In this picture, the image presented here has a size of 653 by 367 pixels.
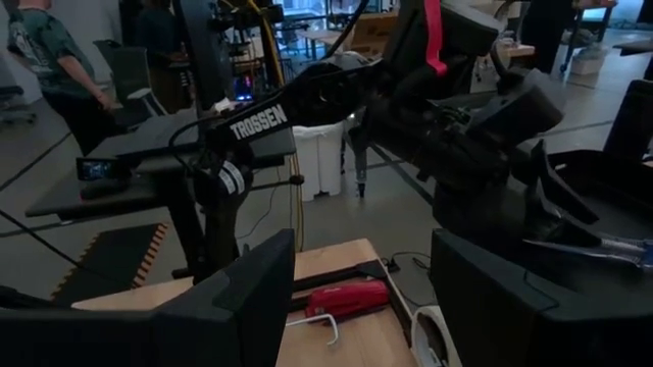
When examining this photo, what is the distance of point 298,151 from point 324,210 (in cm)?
47.6

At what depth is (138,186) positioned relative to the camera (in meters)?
1.000

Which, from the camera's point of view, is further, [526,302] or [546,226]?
[546,226]

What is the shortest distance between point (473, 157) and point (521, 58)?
2405 mm

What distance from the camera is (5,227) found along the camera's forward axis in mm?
2716

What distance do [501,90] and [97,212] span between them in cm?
107.8

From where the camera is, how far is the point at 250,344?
66 mm

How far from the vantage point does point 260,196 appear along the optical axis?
8.749ft

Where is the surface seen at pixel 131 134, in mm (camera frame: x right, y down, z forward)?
(-678, -173, 1122)

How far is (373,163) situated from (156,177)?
2.306 meters

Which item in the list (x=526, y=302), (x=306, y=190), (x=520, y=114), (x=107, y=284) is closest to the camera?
(x=526, y=302)

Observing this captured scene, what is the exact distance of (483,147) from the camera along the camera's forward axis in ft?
0.876

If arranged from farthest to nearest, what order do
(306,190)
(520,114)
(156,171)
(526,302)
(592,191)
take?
(306,190) > (156,171) > (592,191) > (520,114) > (526,302)

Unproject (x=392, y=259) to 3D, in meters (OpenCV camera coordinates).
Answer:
(0.367, 0.435, 1.914)

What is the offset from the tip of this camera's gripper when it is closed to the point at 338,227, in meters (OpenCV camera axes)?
(0.052, 0.278, 2.147)

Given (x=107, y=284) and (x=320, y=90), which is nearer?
(x=320, y=90)

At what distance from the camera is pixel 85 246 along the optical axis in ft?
7.596

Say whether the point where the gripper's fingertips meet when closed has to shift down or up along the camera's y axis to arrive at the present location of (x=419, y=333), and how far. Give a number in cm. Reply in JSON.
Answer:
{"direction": "down", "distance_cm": 18.4}

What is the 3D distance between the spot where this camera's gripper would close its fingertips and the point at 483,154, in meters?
0.200

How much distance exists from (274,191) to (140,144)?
5.641 feet

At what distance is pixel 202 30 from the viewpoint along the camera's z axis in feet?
2.791

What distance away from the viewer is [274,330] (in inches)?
3.27

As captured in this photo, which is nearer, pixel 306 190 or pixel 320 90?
pixel 320 90

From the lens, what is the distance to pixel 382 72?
0.284 meters

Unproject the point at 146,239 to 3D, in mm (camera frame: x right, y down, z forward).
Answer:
(-1245, 373, 2233)

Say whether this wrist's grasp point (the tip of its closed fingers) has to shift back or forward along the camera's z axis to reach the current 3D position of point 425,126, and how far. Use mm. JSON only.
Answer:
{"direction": "forward", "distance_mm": 168}

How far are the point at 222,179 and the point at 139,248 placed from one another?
2.070 meters
